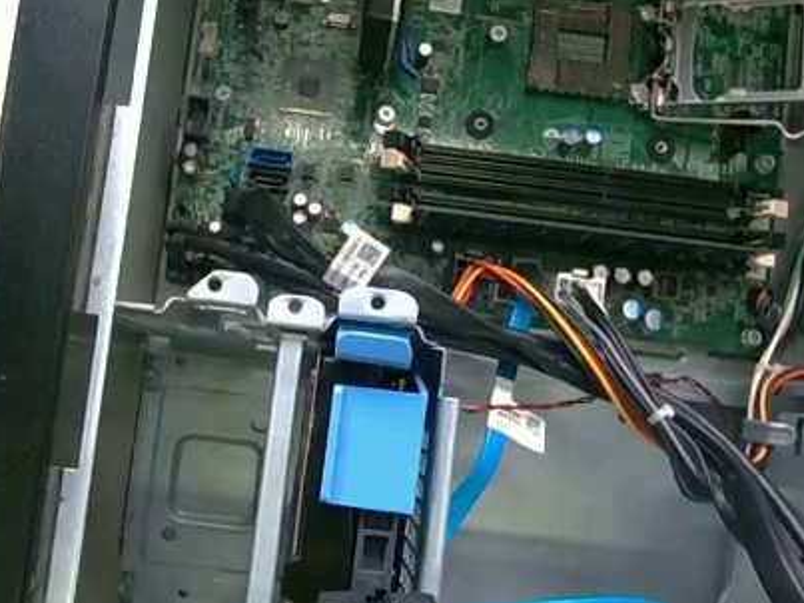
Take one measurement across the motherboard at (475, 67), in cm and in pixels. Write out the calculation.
Real size ≈ 22.8 cm
Opposite edges: (194, 41), (770, 96)
Size in the image = √((770 − 194)² + (96 − 41)²) = 579 px
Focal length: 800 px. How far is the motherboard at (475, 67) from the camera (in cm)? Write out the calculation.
Depth = focal length × real size ÷ size in the image = 800 × 22.8 ÷ 579 = 31.5 cm
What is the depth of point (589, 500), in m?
0.330
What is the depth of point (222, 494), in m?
0.324
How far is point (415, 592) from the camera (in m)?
0.169
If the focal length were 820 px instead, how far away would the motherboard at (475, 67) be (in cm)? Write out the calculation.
Depth = focal length × real size ÷ size in the image = 820 × 22.8 ÷ 579 = 32.3 cm
